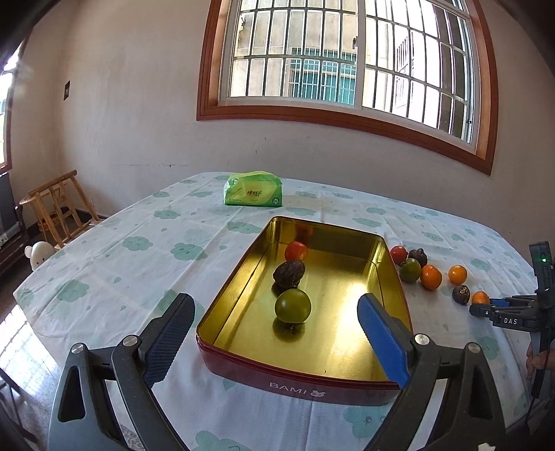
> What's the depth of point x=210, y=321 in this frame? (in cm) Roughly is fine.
About 16 cm.
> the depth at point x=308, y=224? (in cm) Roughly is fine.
About 32 cm.
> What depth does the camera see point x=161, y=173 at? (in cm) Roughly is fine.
About 109 cm.
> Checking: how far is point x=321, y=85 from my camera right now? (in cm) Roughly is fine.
About 88 cm.
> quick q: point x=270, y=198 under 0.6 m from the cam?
Yes.
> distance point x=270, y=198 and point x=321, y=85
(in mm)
About 835 mm.
